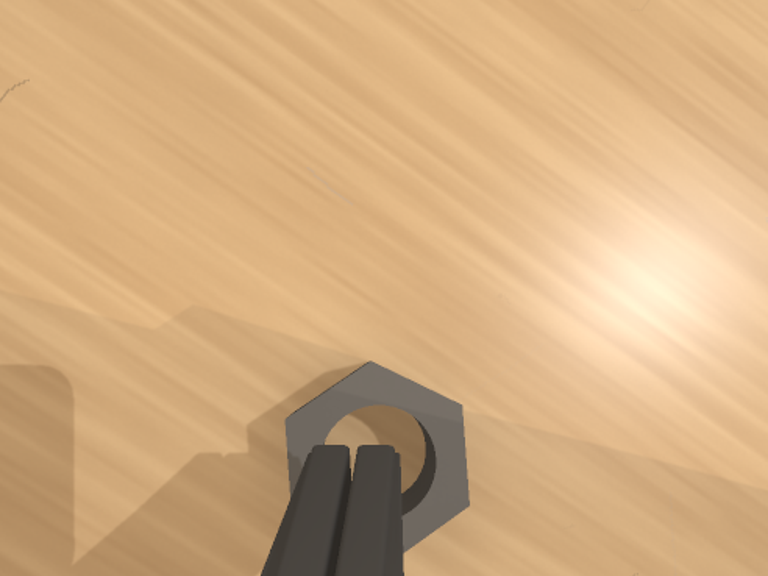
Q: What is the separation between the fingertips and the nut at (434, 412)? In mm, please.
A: About 31 mm from the nut at (434, 412).
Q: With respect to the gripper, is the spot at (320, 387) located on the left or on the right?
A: Hmm, left.
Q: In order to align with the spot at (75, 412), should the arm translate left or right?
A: Confirmed: left.
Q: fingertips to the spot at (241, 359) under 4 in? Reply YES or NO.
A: YES
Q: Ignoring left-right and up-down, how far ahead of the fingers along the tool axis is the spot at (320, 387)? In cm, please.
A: Roughly 4.3 cm.
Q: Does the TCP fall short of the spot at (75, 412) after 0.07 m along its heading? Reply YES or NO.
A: NO
